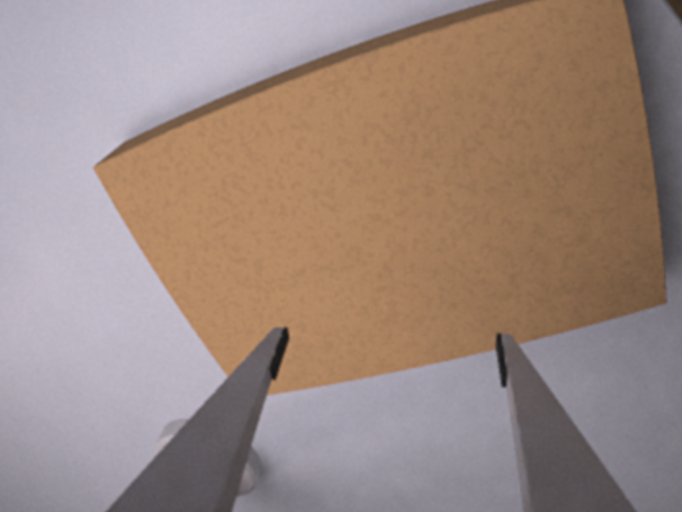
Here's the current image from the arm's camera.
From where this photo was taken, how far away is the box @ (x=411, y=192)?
0.233 m

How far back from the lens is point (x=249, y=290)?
0.279 m

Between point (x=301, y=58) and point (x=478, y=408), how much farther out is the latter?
0.113 m

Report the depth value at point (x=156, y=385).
0.395 m

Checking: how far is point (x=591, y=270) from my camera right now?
0.240 m

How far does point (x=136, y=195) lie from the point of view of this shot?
0.258 m

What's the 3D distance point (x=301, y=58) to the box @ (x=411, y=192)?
0.083 m

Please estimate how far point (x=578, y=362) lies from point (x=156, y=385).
0.308 m

